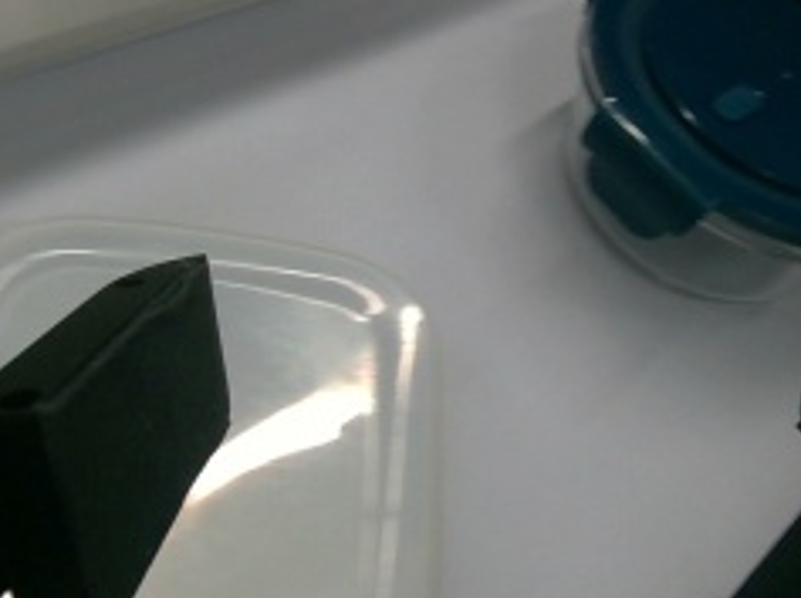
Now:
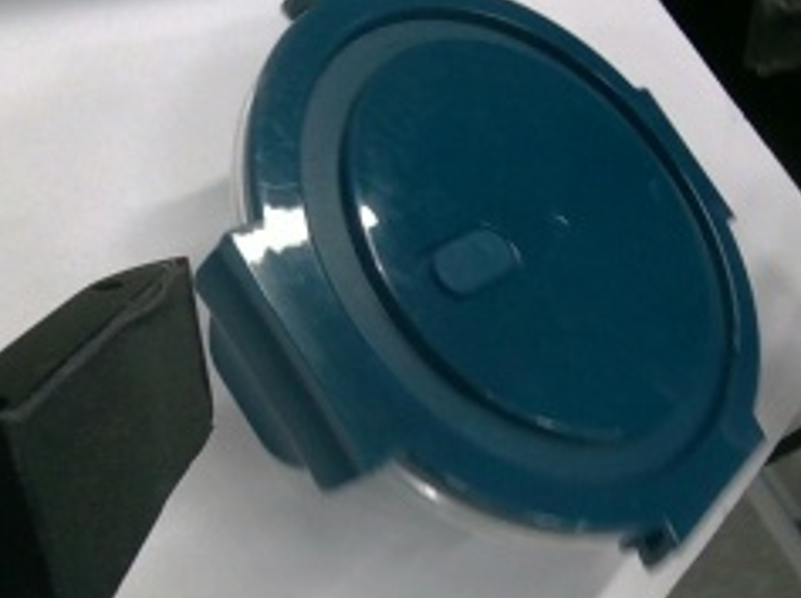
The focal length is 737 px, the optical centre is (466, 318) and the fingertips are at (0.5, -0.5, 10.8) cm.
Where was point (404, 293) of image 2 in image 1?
[702, 126]
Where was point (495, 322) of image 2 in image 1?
[760, 135]
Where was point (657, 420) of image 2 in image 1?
out of view
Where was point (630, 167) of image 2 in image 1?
out of view
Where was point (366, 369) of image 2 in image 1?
[695, 165]
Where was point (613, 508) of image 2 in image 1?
out of view
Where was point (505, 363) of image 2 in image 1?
[773, 156]
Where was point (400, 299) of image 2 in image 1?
[701, 129]
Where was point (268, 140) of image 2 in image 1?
[603, 54]
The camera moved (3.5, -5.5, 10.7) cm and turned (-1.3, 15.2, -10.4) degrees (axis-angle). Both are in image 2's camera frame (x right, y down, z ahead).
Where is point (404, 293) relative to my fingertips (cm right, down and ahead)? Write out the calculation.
Same point in image 1: (702, 126)
Lens distortion: small
Corrected for the turn = (702, 126) rotated by (1.3, -15.2, 10.4) degrees = (531, 145)
Shift in y = 145 - 293 = -148 px
Pixels from centre = 145 - 318 = -173 px
Depth = (focal length * move down - pixels from centre * move ahead) / shift = (737 * (-5.5) - (-173) * 10.7) / (-148) = (-4053.5 - (-1851.1)) / (-148) = -2202.4 / (-148) = 14.9 cm
Right of the camera = (x - centre x) * depth / focal length = (404 - 466) * 14.9 / 737 = -1.3 cm
Down from the camera = (y - centre y) * depth / focal length = (293 - 318) * 14.9 / 737 = -0.5 cm
From the fingertips = (right, down, depth) - fingertips = (-1.3, -0.5, 14.9) - (0.5, -0.5, 10.8) = (-1.8, 0.0, 4.1) cm
If I closed now, would that point be between the fingertips? no
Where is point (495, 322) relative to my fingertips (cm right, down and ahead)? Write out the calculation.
Same point in image 1: (760, 135)
Lens distortion: small
Corrected for the turn = (760, 135) rotated by (1.3, -15.2, 10.4) degrees = (580, 166)
Shift in y = 166 - 322 = -156 px
Pixels from centre = 166 - 318 = -152 px
Depth = (focal length * move down - pixels from centre * move ahead) / shift = (737 * (-5.5) - (-152) * 10.7) / (-156) = (-4053.5 - (-1626.4)) / (-156) = -2427.1 / (-156) = 15.6 cm
Right of the camera = (x - centre x) * depth / focal length = (495 - 466) * 15.6 / 737 = 0.6 cm
Down from the camera = (y - centre y) * depth / focal length = (322 - 318) * 15.6 / 737 = 0.1 cm
From the fingertips = (right, down, depth) - fingertips = (0.6, 0.1, 15.6) - (0.5, -0.5, 10.8) = (0.1, 0.6, 4.8) cm
If I closed now, would that point be between the fingertips? no
